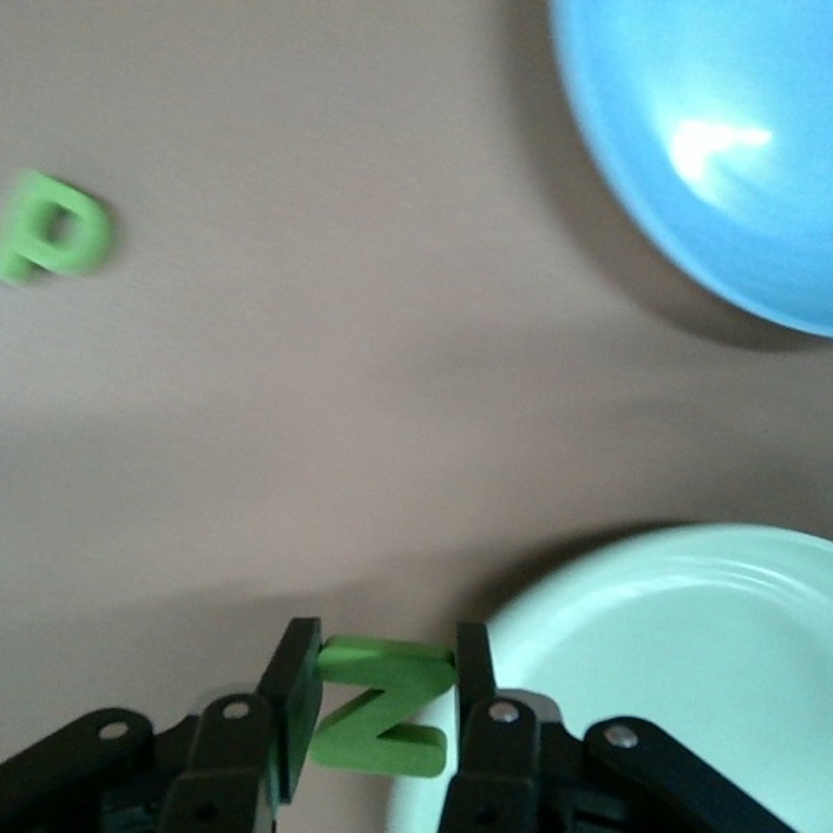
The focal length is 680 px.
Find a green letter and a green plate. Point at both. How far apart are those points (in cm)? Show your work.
Green letter: at (28, 242), depth ≈ 18.3 cm
Green plate: at (776, 649), depth ≈ 21.8 cm
Gap across the image ≈ 25.5 cm
Depth gap = 21.8 − 18.3 = 3.5 cm
Distance = √(gap across the image² + depth gap²) = √(25.5² + 3.5²) = 25.7 cm
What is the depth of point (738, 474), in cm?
22.2
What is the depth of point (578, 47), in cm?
18.5
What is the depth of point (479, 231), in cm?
20.3
